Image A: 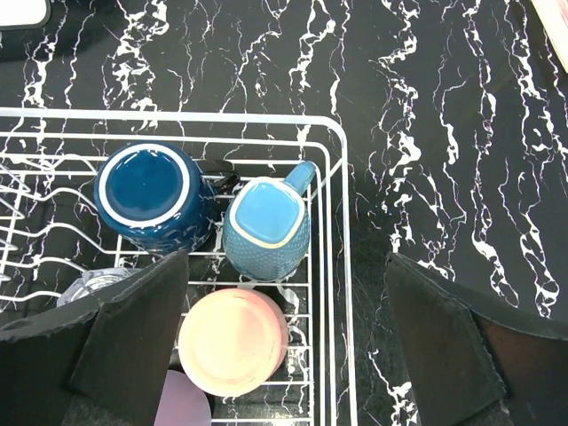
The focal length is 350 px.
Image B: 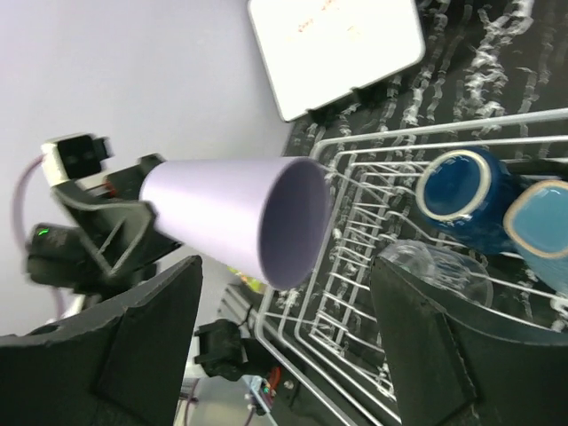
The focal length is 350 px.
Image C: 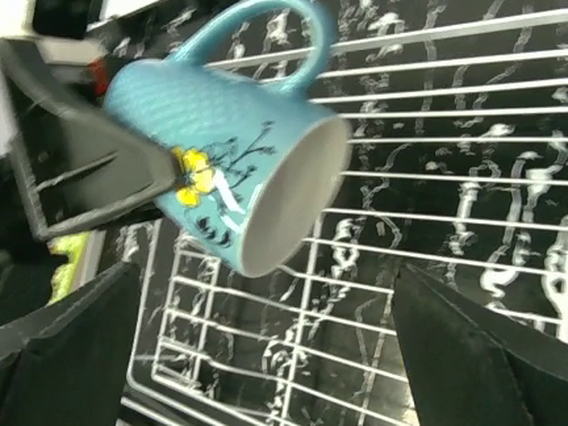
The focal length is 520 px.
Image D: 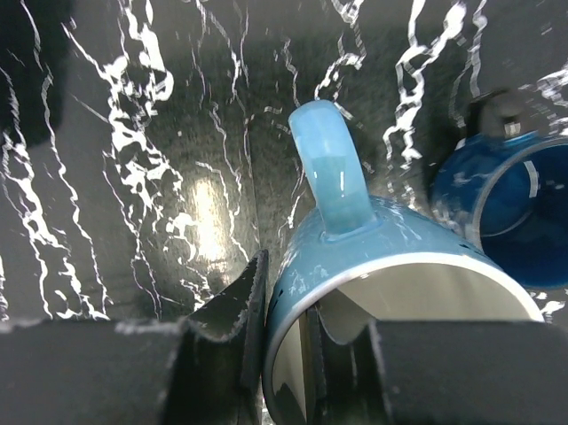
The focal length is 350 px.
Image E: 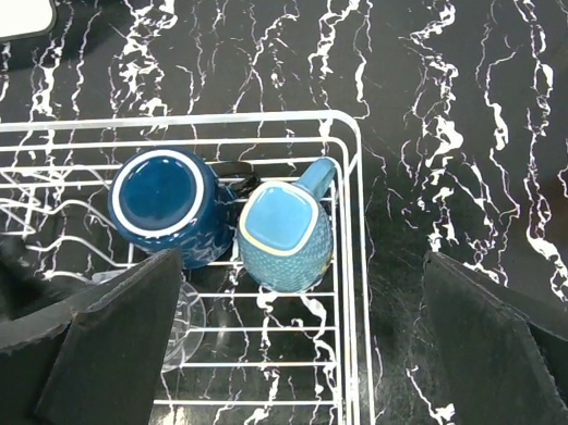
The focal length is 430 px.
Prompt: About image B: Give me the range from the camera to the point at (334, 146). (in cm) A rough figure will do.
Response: about 70cm

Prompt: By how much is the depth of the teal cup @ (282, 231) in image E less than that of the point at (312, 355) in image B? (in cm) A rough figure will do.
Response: 28cm

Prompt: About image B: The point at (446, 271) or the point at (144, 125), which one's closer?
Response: the point at (446, 271)

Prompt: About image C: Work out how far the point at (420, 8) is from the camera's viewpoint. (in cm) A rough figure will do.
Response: about 45cm

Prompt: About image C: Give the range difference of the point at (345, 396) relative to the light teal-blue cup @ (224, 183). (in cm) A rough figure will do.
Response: about 22cm

